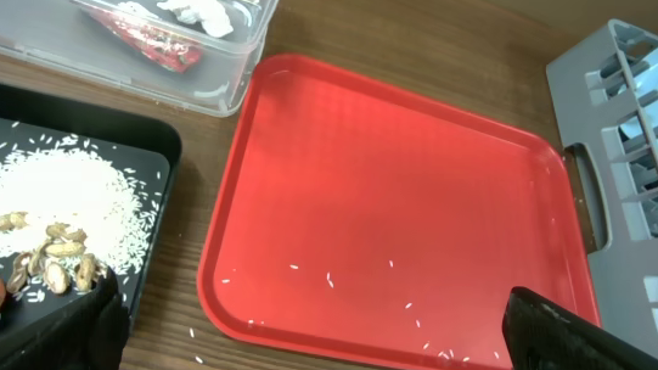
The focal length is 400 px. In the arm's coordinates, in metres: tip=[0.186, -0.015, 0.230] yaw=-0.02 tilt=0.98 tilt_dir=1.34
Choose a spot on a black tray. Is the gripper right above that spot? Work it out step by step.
Black tray: at (135, 140)
Going straight down, the gripper lands at: (218, 356)
Error right in the image ≈ -0.092 m
Error up in the image ≈ 0.169 m
Image right, in the arm's axes = (cos(yaw), sin(yaw)) = (cos(-0.02), sin(-0.02)) = (1.000, -0.020)
Image up, in the arm's axes = (-sin(yaw), cos(yaw)) = (0.020, 1.000)
Move = error right × image right + error up × image up = -0.092 × (1.000, -0.020) + 0.169 × (0.020, 1.000) = (-0.089, 0.171) m
New position = tip + move = (0.186, -0.015) + (-0.089, 0.171) = (0.097, 0.156) m
Length of the move = √((-0.089)² + 0.171²) = 0.193 m
Lined up (within 0.02 m)? 0.193 ≥ 0.02, so no
